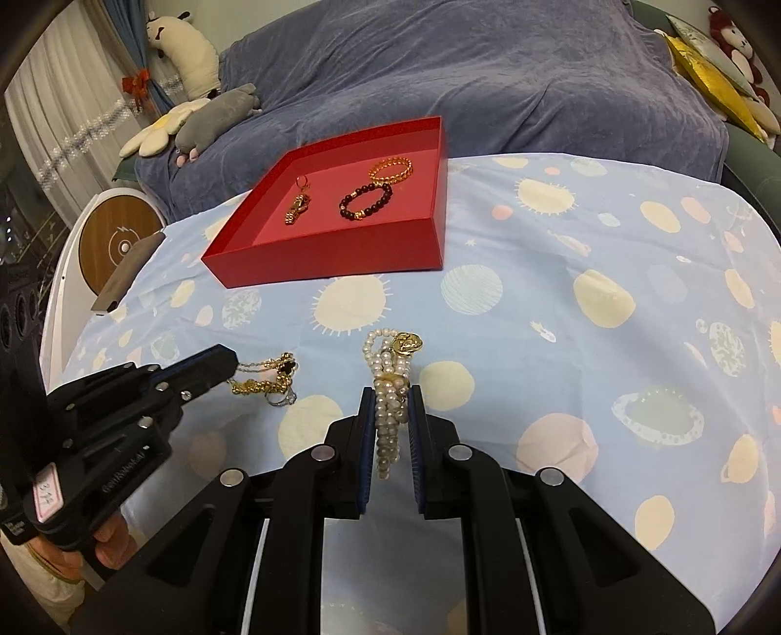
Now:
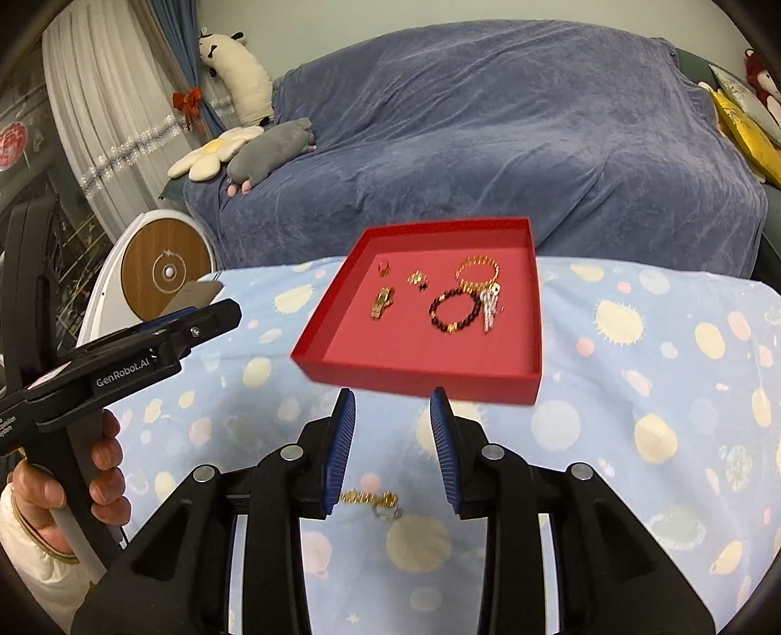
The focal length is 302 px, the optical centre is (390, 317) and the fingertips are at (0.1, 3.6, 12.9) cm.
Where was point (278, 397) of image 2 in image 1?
[197, 308]
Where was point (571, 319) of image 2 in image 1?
[488, 194]
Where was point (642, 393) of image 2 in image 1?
[579, 252]
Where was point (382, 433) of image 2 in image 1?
[282, 318]
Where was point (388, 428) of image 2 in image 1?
[288, 312]
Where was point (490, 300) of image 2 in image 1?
[397, 185]
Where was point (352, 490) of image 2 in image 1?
[248, 381]
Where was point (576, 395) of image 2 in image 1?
[494, 258]
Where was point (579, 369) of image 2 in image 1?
[497, 234]
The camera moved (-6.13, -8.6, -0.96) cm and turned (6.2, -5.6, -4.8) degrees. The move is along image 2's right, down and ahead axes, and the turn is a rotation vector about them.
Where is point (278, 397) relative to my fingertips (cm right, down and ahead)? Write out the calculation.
Same point in image 1: (197, 308)
Lens distortion: too large to triangulate
Estimated depth ≈ 32.1 cm
Right of the camera ≈ -12.9 cm
Down from the camera ≈ 9.2 cm
Offset = (right, down, depth) - fingertips = (-12.9, 9.2, 32.1) - (0.1, 3.6, 12.9) = (-13.0, 5.6, 19.2) cm
Between the fingers? no
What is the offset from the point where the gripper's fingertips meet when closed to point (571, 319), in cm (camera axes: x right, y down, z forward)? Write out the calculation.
Same point in image 1: (488, 194)
Lens distortion: too large to triangulate
Estimated depth ≈ 28.4 cm
Right of the camera ≈ 19.6 cm
Down from the camera ≈ 0.3 cm
Offset = (right, down, depth) - fingertips = (19.6, 0.3, 28.4) - (0.1, 3.6, 12.9) = (19.5, -3.3, 15.5) cm
Between the fingers? no
